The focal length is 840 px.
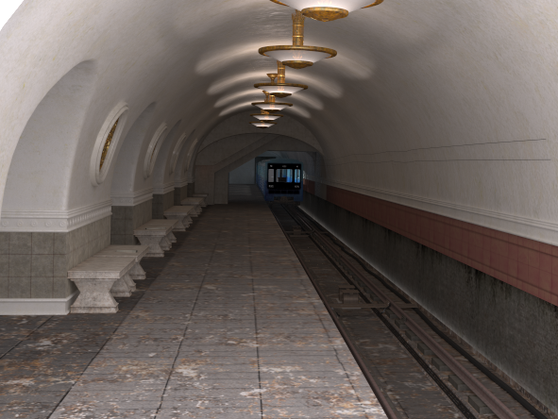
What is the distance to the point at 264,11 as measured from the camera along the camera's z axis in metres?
11.7

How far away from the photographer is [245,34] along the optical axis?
44.4 ft

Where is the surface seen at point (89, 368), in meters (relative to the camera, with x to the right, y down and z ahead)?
(-1.65, 1.39, 7.62)

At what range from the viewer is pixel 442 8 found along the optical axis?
9.13 m

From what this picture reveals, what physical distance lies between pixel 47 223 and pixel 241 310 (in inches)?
99.4

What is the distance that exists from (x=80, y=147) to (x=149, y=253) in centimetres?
621

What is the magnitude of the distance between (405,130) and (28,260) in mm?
8585

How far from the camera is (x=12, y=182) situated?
10.1 meters

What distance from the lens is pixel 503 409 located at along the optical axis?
9139mm

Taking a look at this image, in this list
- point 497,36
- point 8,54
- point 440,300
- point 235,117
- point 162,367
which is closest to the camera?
point 8,54

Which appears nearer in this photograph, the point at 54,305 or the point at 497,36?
the point at 497,36

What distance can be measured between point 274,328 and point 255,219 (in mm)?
18044

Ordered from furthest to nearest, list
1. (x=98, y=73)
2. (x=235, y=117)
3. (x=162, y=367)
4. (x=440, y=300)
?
(x=235, y=117), (x=440, y=300), (x=98, y=73), (x=162, y=367)

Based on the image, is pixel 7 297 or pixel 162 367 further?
pixel 7 297

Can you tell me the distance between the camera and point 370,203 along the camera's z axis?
2325 cm

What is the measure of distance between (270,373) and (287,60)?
4.52 meters

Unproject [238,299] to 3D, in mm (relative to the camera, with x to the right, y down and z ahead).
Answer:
(-535, 1203, 11385)

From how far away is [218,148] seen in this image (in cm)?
3554

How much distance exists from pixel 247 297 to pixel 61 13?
5.72 metres

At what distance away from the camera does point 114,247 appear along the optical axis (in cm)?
1304

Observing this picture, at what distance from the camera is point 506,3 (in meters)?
7.74

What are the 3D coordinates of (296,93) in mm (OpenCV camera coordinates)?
(527, -3411, 24618)
